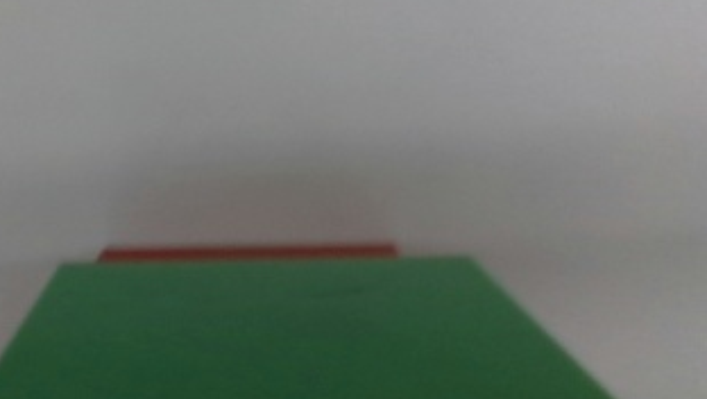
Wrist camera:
<question>Guess how far the spot at (121, 103) is from the lens. In mm, please.</question>
<answer>About 174 millimeters.</answer>
<question>Tell me the distance between the camera and the spot at (422, 35). In mm, please.</question>
<answer>About 180 millimeters.</answer>
<question>Report the point-to-point distance between the spot at (588, 5) and the spot at (438, 182). In mm, please.</question>
<answer>About 39 millimeters.</answer>
<question>I want to know how far the spot at (438, 182) is from the camera. In mm, please.</question>
<answer>About 182 millimeters.</answer>
<question>Given 100 millimeters, is the spot at (7, 30) nearer the camera than that? (Y/N)</question>
<answer>N.</answer>
<question>What is the depth value of the spot at (588, 5), in mm?</question>
<answer>About 182 millimeters.</answer>
<question>Compute the depth of the spot at (94, 187) in camera coordinates. In mm, please.</question>
<answer>About 174 millimeters.</answer>
